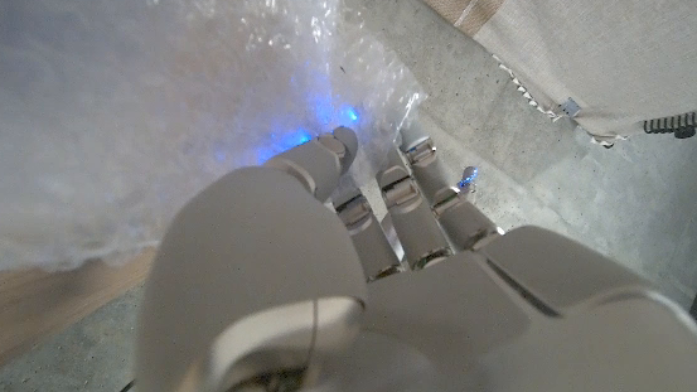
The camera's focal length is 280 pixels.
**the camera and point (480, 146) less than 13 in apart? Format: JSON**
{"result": false}

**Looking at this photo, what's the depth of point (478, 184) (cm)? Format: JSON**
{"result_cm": 78.7}

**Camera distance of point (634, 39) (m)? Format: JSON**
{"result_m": 0.531}

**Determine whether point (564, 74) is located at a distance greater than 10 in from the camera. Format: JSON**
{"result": true}

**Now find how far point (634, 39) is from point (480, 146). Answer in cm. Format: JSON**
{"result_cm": 34.7}

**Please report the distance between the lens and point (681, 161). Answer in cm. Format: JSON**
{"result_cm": 92.5}

